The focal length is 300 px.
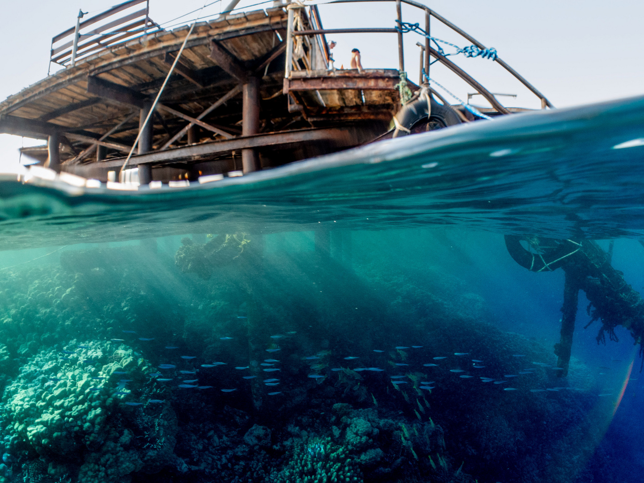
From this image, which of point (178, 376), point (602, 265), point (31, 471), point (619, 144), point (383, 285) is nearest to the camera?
point (619, 144)

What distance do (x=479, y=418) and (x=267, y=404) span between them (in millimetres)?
7198

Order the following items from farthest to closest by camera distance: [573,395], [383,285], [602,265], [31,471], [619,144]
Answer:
[383,285] → [573,395] → [602,265] → [31,471] → [619,144]

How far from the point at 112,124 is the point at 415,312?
53.7ft

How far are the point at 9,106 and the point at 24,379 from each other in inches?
335

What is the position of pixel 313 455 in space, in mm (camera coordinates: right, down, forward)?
(-228, 5621, 7913)

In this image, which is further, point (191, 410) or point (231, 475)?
point (191, 410)

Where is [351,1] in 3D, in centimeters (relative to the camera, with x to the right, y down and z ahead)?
(47, -376, 474)

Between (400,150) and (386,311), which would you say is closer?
(400,150)

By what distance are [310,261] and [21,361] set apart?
49.8 ft

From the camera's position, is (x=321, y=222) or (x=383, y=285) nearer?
(x=321, y=222)

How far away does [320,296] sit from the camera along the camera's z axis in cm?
1700

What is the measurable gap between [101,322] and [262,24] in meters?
13.6

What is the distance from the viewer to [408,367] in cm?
1207

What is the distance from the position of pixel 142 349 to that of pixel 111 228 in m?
5.11

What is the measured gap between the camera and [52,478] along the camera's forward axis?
716 centimetres

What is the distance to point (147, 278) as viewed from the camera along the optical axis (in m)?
17.4

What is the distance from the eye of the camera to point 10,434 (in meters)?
8.18

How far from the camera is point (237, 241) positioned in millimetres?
16533

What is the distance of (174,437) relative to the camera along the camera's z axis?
806 centimetres

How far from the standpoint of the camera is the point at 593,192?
5190mm

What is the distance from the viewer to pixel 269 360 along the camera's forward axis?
9841 millimetres

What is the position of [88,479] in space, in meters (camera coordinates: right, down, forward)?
(-5.29, 5.40, 6.86)
